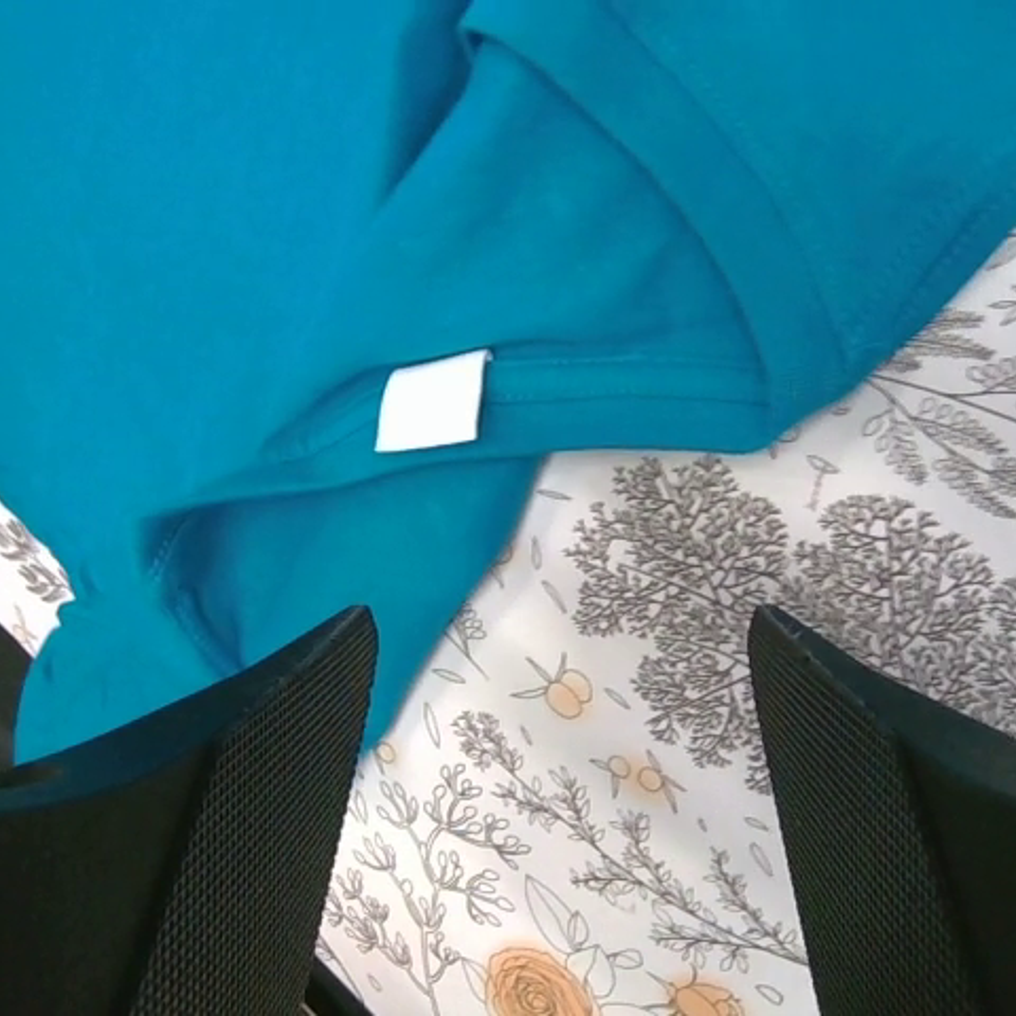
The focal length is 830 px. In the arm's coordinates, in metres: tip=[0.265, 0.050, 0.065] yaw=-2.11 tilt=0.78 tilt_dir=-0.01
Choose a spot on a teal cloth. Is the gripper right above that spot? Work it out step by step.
Teal cloth: pixel (183, 223)
Going straight down, the gripper lands at: (669, 552)
Error right in the image ≈ -0.153 m
Error up in the image ≈ 0.084 m
Image right, in the arm's axes = (cos(yaw), sin(yaw)) = (cos(-2.11), sin(-2.11)) = (-0.513, -0.858)
Image up, in the arm's axes = (-sin(yaw), cos(yaw)) = (0.858, -0.513)
Move = error right × image right + error up × image up = -0.153 × (-0.513, -0.858) + 0.084 × (0.858, -0.513) = (0.151, 0.088) m
Goal = tip + move = (0.265, 0.050) + (0.151, 0.088) = (0.416, 0.138) m
Distance to move = √(0.151² + 0.088²) = 0.175 m
Lined up (within 0.02 m)? 0.175 ≥ 0.02, so no
